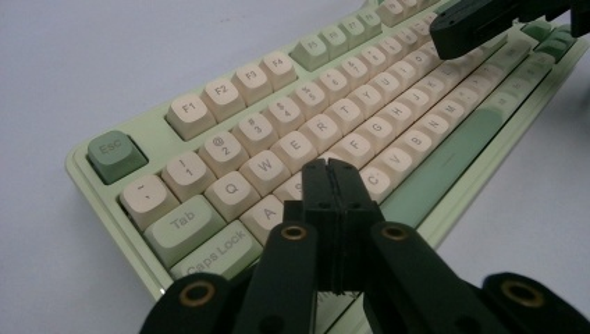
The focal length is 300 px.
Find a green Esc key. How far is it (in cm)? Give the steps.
Location: (116, 156)
Edge pixels: (103, 133), (126, 174)
Span in the image = √((126 - 103)² + (174 - 133)²) = 47 px
Physical span ≈ 2.0 cm
Distance from the camera = focal length × physical span / span in the image = 300 × 2.0 / 47 = 12.8 cm
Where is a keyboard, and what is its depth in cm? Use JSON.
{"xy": [185, 176], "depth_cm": 12.7}
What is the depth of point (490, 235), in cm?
16.3
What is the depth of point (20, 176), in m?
0.157
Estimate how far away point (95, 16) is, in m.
0.243
